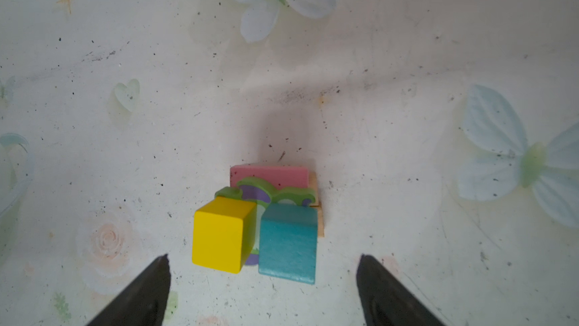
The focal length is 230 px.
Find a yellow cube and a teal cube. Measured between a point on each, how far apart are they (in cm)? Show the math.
Yellow cube: at (220, 233), depth: about 12.6 cm
Teal cube: at (288, 242), depth: about 11.9 cm
Offset across the image: about 3.7 cm
Depth offset = 12.6 - 11.9 = 0.7 cm
Total distance = sqrt(offset across the image^2 + depth offset^2) = sqrt(3.7^2 + 0.7^2) = 3.8 cm
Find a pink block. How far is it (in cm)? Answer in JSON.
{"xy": [269, 175], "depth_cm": 16.9}
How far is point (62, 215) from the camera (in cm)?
27.5
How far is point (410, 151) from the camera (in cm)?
18.6
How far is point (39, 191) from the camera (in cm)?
28.3
